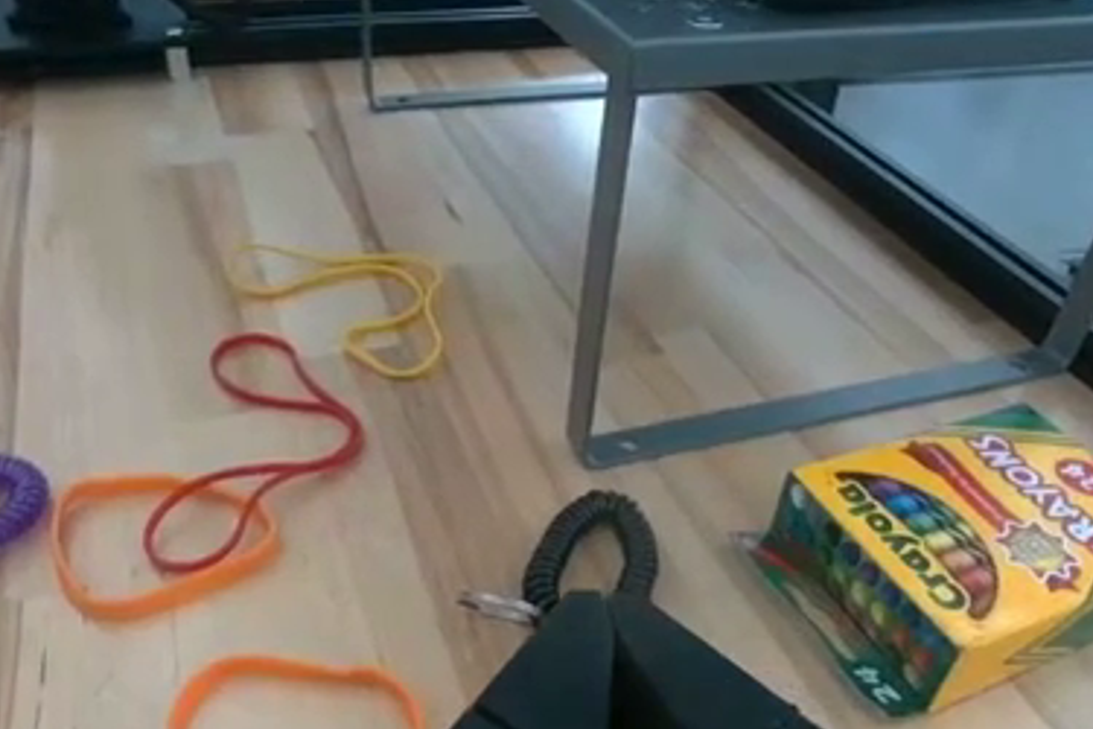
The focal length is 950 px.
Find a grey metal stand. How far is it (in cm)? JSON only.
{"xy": [648, 18], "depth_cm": 23.7}
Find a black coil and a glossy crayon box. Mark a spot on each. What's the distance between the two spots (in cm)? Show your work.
Black coil: at (598, 508), depth ~ 28.7 cm
Glossy crayon box: at (966, 552), depth ~ 25.7 cm
Offset in the image plane ~ 9.9 cm
Depth offset = 28.7 - 25.7 = 3.0 cm
Straight-line distance = sqrt(offset in the image plane**2 + depth offset**2) = sqrt(9.9**2 + 3.0**2) = 10.3 cm
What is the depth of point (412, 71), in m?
0.57
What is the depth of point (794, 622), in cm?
26.9
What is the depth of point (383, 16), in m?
0.59
